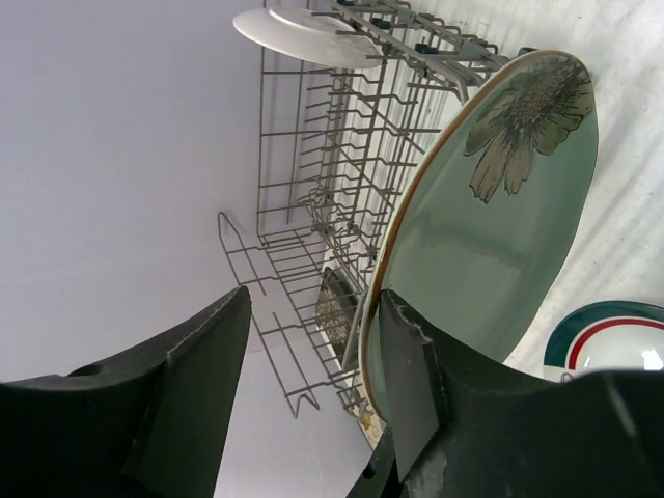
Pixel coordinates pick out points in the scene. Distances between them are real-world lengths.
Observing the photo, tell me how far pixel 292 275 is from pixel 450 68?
2.338 ft

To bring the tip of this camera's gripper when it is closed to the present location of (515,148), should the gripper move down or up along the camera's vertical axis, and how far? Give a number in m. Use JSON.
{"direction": "up", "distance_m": 0.069}

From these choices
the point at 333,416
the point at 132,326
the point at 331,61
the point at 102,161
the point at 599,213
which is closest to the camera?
the point at 599,213

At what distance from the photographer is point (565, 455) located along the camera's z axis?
0.140 feet

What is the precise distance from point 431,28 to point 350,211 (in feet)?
1.317

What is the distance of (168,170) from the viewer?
0.697 m

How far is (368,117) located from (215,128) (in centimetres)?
25.7

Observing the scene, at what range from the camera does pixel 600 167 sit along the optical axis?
35.7 centimetres

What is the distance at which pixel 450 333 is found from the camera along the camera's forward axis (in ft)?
0.742

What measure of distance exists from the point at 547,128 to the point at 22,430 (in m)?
0.234

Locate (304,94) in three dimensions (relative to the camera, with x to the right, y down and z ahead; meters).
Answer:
(-0.049, -0.279, 0.707)

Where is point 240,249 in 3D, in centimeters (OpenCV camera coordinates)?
(-19.8, -1.2, 87.3)

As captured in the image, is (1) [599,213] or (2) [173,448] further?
(1) [599,213]

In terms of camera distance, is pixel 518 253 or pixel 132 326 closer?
pixel 518 253

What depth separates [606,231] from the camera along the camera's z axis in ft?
1.192

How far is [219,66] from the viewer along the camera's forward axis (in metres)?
0.623

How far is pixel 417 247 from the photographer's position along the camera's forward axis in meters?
0.178

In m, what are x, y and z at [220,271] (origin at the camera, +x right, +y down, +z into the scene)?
(-0.246, 0.036, 0.894)

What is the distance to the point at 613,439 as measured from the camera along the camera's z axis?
36 millimetres

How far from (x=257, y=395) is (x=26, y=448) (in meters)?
1.037

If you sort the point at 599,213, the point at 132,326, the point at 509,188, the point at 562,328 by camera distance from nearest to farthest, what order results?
the point at 509,188, the point at 599,213, the point at 562,328, the point at 132,326

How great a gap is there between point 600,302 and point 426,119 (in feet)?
0.992

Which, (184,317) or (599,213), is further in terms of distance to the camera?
(184,317)

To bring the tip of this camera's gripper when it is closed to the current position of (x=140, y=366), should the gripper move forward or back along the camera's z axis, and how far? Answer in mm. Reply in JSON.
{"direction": "back", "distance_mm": 71}

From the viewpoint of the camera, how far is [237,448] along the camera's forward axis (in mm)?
911

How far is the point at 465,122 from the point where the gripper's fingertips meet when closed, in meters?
0.091

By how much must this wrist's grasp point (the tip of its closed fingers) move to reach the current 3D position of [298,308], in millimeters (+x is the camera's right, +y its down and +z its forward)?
(-85, 127, 943)
